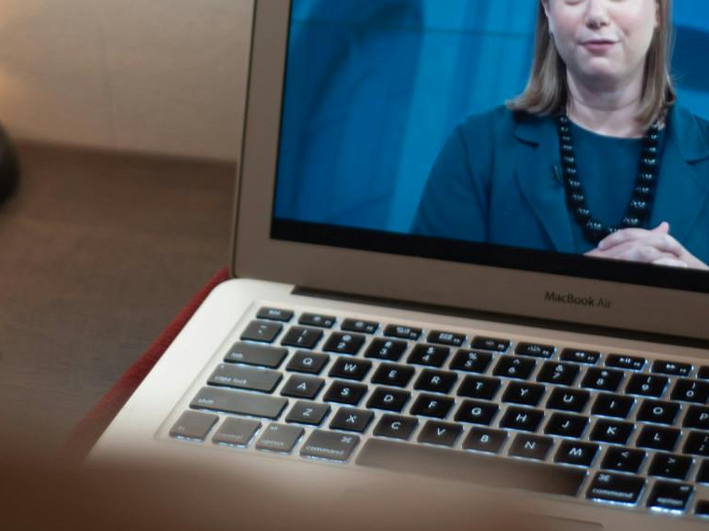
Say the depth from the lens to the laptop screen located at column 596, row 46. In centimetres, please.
The depth is 97.9 centimetres.
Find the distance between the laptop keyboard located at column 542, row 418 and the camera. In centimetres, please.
Depth: 90.9 centimetres.
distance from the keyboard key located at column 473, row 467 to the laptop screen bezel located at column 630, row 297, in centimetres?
About 12.2 centimetres.
